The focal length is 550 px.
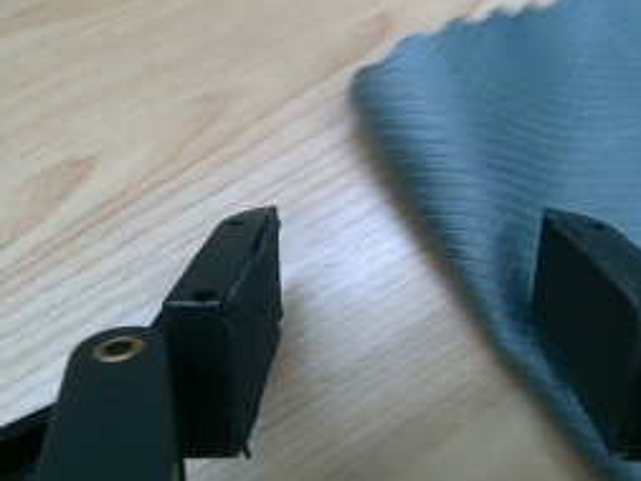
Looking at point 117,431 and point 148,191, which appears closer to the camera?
point 117,431

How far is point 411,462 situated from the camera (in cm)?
9.9

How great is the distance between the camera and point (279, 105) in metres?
0.14

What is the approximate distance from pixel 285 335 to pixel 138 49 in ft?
0.29

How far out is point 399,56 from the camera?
0.359 ft

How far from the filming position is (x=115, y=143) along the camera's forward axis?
13.4cm

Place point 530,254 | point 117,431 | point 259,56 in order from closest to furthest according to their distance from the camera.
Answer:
point 117,431 < point 530,254 < point 259,56

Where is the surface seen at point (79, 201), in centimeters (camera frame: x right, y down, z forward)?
(-5.4, -0.9, 12.8)

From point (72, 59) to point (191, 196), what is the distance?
0.06m

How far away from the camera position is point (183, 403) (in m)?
0.07

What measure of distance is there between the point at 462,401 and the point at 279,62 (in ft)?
0.31

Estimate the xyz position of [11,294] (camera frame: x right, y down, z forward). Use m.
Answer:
(-0.065, 0.011, 0.119)

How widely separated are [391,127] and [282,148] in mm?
29

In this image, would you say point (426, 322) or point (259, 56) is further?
point (259, 56)

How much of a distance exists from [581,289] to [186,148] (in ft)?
0.30

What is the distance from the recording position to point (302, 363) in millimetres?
109

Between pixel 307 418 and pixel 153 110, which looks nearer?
pixel 307 418

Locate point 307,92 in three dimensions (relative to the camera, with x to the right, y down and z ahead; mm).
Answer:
(-3, -37, 137)

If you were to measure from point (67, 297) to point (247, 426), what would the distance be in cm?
6.1

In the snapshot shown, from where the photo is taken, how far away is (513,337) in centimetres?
10.4

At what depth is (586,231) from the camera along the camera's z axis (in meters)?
0.08

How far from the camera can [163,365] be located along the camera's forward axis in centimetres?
6.5

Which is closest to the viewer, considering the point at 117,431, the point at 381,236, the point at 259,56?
the point at 117,431
